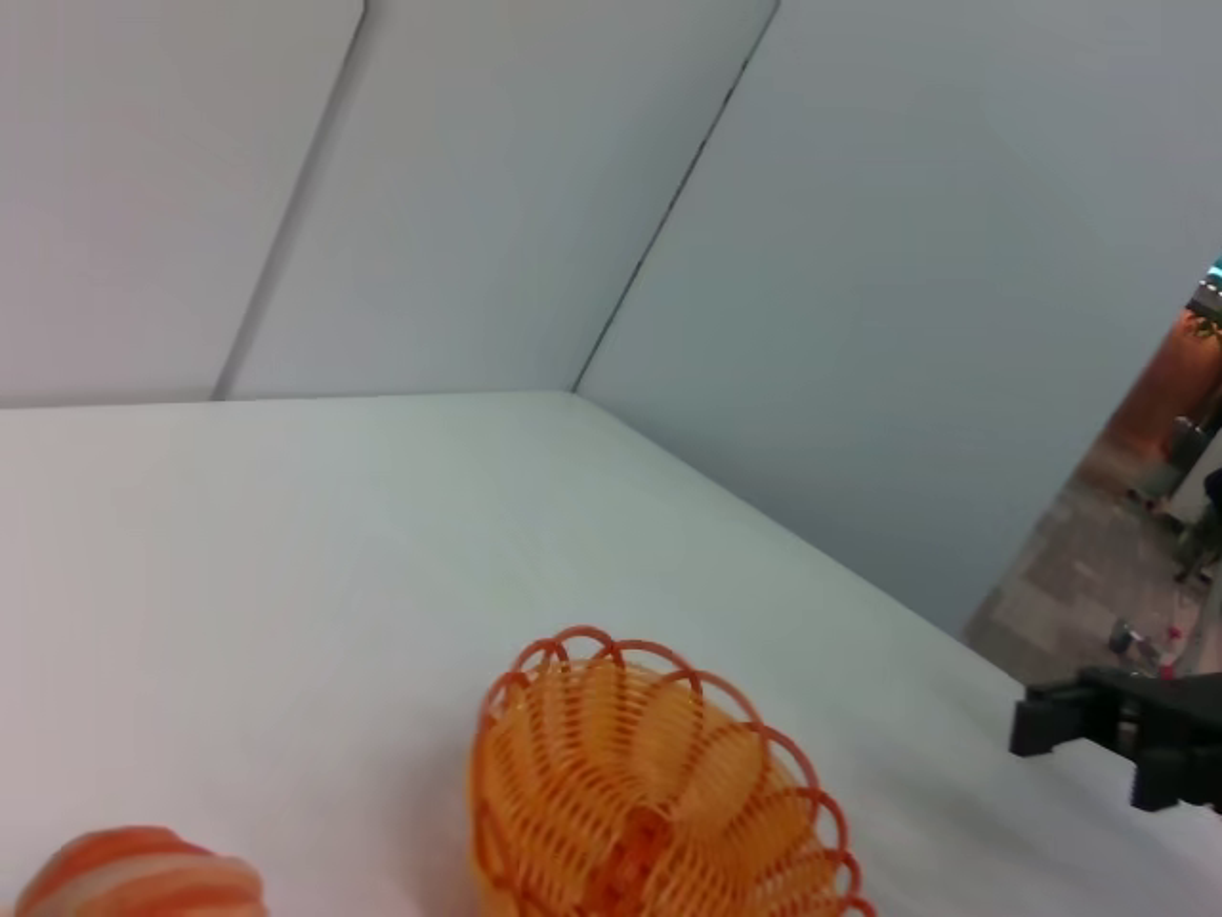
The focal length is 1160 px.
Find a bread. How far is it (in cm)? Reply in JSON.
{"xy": [134, 877], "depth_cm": 24.5}
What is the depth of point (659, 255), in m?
0.924
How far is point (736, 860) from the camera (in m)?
0.413
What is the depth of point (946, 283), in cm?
86.4
